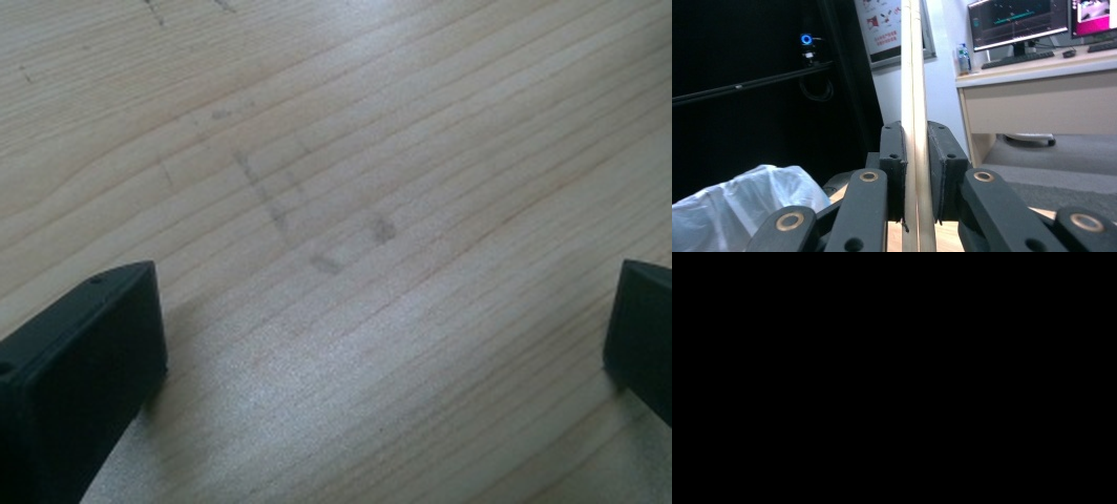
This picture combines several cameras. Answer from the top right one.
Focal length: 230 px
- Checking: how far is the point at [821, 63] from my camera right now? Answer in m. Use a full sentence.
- In camera coordinates, the point at [821, 63] has a depth of 1.62m.
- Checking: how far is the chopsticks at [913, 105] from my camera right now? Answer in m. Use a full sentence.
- In camera coordinates, the chopsticks at [913, 105] has a depth of 0.11m.
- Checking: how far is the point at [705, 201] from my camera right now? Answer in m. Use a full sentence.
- In camera coordinates, the point at [705, 201] has a depth of 0.30m.
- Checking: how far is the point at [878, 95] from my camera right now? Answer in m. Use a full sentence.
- In camera coordinates, the point at [878, 95] has a depth of 2.00m.
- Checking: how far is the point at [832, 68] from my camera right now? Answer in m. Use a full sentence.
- In camera coordinates, the point at [832, 68] has a depth of 1.68m.
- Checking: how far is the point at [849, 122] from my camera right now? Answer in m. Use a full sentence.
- In camera coordinates, the point at [849, 122] has a depth of 1.87m.
